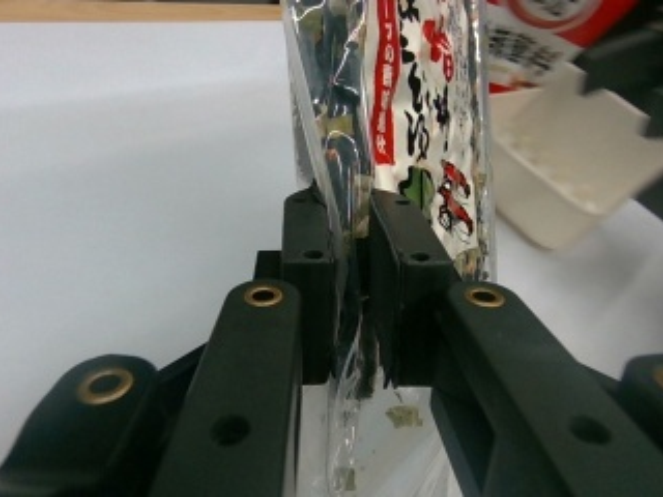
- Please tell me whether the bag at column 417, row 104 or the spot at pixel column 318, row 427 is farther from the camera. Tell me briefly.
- The bag at column 417, row 104 is the farther one.
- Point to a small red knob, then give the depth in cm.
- No small red knob in view, so I can't say.
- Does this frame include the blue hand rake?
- No
